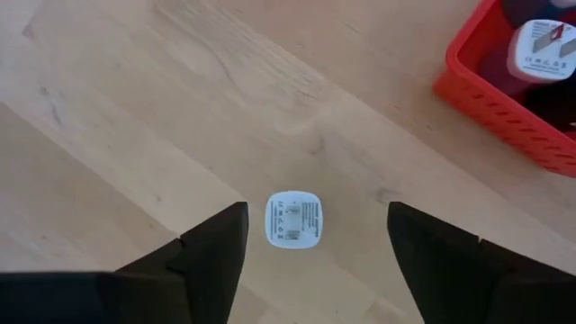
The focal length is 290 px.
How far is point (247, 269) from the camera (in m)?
0.18
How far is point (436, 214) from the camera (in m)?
0.18
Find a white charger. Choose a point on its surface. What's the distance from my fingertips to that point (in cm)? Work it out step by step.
Where the fingertips would meet: pixel (318, 214), depth ~ 10.9 cm
White charger: pixel (294, 219), depth ~ 14.3 cm
Forward = object depth - fingertip depth = 14.3 - 10.9 = 3.4 cm
Right of the fingertips ~ -0.8 cm
Down from the fingertips ~ 0.8 cm
Total distance = sqrt(forward**2 + right**2 + down**2) = sqrt(3.4**2 + (-0.8)**2 + 0.8**2) = 3.6 cm
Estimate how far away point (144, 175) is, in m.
0.19
